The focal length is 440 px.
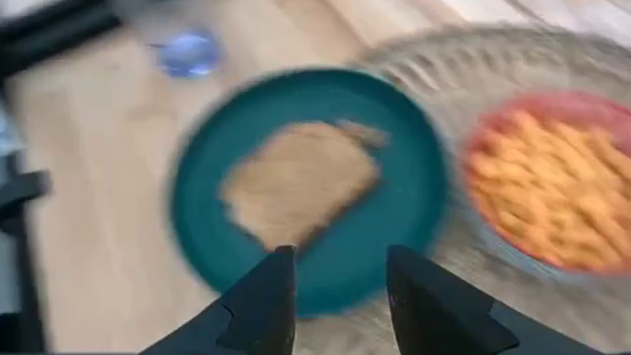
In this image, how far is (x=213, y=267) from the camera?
0.289 meters

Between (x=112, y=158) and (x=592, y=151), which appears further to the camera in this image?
(x=112, y=158)

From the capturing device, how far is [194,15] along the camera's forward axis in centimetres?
41.3

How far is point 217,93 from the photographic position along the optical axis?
1.322ft

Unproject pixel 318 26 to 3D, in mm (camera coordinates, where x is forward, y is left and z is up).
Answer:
(432, -3, 149)

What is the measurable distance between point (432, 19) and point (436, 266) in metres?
0.375

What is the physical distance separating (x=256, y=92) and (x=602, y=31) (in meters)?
0.299

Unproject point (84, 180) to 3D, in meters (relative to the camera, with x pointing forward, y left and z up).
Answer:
(0.371, 0.201, -0.002)

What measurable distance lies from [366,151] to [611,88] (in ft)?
0.652

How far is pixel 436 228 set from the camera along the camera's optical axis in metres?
0.271

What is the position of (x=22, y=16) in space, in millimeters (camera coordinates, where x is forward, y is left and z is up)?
(488, 335, 183)

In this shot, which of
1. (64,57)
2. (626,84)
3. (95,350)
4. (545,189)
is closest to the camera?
(545,189)

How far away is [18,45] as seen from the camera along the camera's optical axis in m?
0.461

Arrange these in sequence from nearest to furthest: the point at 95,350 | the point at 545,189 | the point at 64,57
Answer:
1. the point at 545,189
2. the point at 95,350
3. the point at 64,57

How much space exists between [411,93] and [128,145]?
0.252 m

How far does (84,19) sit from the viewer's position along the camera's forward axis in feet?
1.548

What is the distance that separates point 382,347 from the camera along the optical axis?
264 mm

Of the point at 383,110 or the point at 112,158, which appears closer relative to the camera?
the point at 383,110

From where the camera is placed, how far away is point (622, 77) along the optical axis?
34.6 cm

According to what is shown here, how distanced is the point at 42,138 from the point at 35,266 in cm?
13.6

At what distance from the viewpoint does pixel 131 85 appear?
42.7 centimetres

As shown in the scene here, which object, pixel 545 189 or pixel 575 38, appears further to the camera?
pixel 575 38

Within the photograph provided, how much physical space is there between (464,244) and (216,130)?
0.656ft
